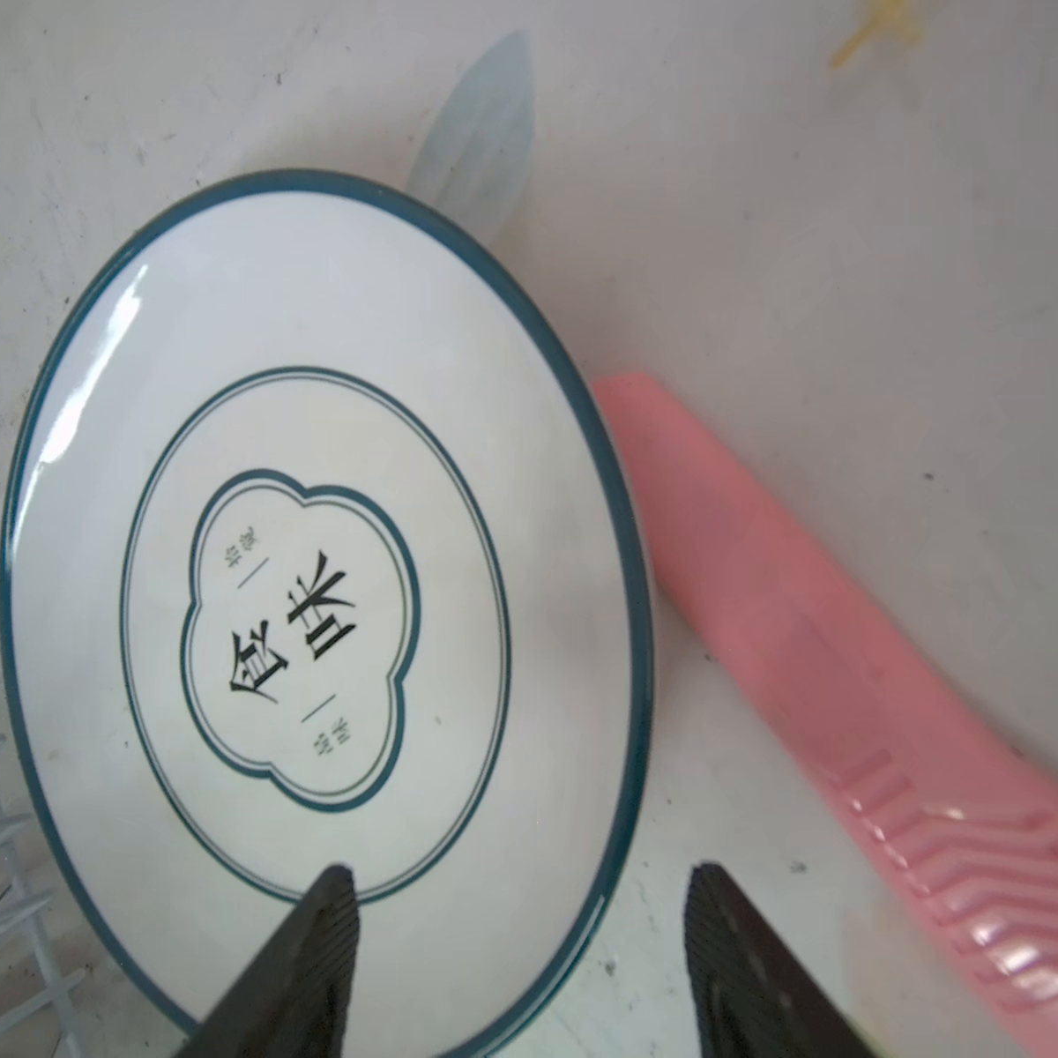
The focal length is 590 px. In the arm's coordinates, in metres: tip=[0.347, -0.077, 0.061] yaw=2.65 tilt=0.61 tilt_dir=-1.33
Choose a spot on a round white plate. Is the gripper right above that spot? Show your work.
Round white plate: at (332, 439)
Where the gripper would land: (565, 831)
Gap right in the picture: about -0.065 m
Gap up in the picture: about 0.077 m
Picture right, in the arm's axes = (cos(yaw), sin(yaw)) = (cos(2.65), sin(2.65)) = (-0.882, 0.472)
Picture up, in the arm's axes = (-sin(yaw), cos(yaw)) = (-0.472, -0.882)
Move = gap right * picture right + gap up * picture up = -0.065 * (-0.882, 0.472) + 0.077 * (-0.472, -0.882) = (0.021, -0.099) m
New position = tip + move = (0.347, -0.077) + (0.021, -0.099) = (0.368, -0.176) m
Distance to move = sqrt(0.021^2 + (-0.099)^2) = 0.101 m
Lined up (within 0.02 m)? 0.101 >= 0.02, so no
